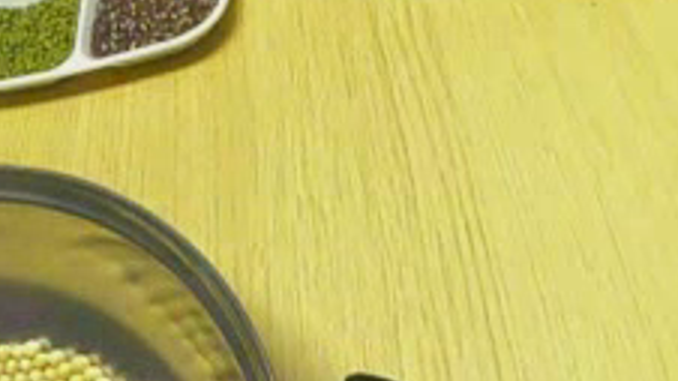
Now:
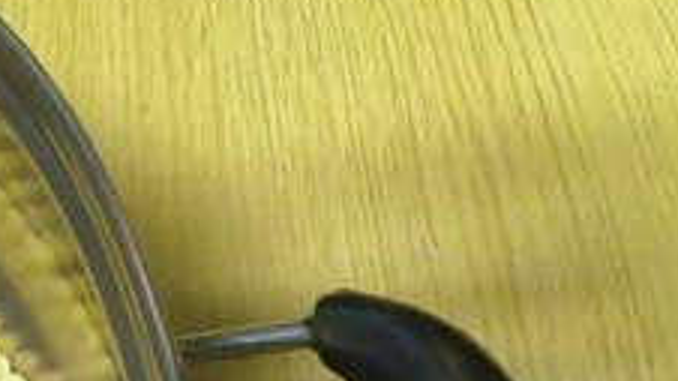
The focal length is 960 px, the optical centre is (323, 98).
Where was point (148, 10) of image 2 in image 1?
[226, 243]
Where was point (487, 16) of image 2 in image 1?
[455, 249]
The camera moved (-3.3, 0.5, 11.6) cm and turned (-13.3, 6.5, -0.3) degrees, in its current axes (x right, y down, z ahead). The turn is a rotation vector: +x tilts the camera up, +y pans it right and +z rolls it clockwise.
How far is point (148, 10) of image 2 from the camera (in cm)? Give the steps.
Match in image 1: (226, 243)
Lens distortion: too large to triangulate
Depth: about 25.7 cm
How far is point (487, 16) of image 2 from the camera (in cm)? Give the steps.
Match in image 1: (455, 249)
Lens distortion: too large to triangulate
Depth: about 24.1 cm
